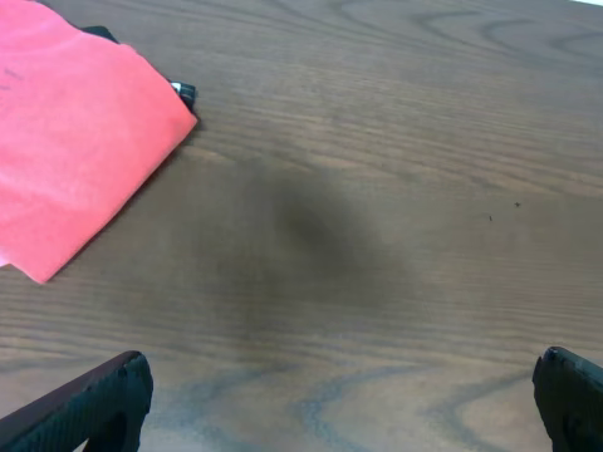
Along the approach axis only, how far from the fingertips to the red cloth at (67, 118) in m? About 0.248 m
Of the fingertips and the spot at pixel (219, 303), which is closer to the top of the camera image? The spot at pixel (219, 303)
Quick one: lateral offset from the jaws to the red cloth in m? 0.216 m left
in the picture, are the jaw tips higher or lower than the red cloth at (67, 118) Lower
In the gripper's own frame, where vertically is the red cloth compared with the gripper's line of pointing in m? 0.010 m up
